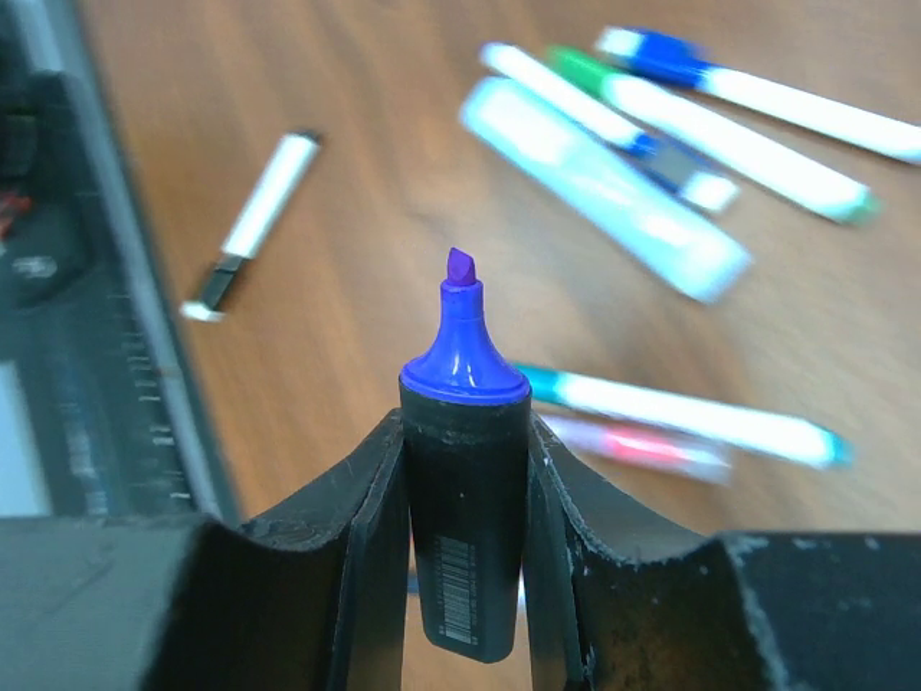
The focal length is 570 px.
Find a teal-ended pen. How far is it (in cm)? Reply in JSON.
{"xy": [797, 439], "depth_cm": 18.4}
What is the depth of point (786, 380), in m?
0.193
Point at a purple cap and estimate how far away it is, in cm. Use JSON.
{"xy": [462, 370], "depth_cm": 10.8}
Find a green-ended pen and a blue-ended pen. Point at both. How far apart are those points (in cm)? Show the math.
Green-ended pen: at (766, 161), depth ≈ 18.8 cm
Blue-ended pen: at (656, 56), depth ≈ 19.7 cm
Difference in the image plane ≈ 5.2 cm
Depth difference = 19.7 − 18.8 = 0.9 cm
Straight-line distance = √(difference in the image plane² + depth difference²) = √(5.2² + 0.9²) = 5.3 cm
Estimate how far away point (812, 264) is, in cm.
19.0
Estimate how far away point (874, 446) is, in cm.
18.3
